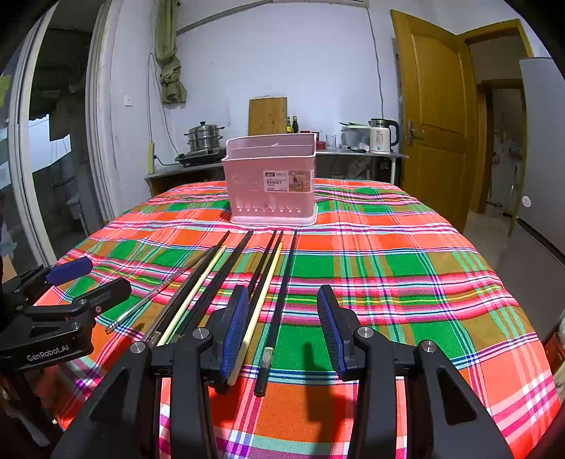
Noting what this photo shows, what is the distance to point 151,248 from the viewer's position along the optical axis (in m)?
0.30

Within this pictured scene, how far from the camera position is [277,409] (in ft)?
0.34

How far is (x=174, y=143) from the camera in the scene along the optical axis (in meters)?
1.64

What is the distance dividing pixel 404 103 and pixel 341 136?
59.9 cm

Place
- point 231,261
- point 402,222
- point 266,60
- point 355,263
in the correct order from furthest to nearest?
point 266,60, point 402,222, point 231,261, point 355,263

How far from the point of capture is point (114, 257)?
279 mm

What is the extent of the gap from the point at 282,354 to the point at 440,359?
115mm

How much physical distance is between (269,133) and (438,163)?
1.37 meters

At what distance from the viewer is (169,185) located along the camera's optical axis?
5.010 feet

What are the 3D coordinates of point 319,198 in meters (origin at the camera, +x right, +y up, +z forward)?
(0.077, 0.077, 0.430)

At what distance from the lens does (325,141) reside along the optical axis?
1598 mm

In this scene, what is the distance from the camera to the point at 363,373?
61 millimetres

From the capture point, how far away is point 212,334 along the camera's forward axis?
76 millimetres

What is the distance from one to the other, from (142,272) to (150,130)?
1.56 meters

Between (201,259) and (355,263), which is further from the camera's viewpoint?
(201,259)

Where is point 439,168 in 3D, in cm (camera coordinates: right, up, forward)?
(122.6, 53.5, 129.7)

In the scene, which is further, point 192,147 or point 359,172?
point 359,172
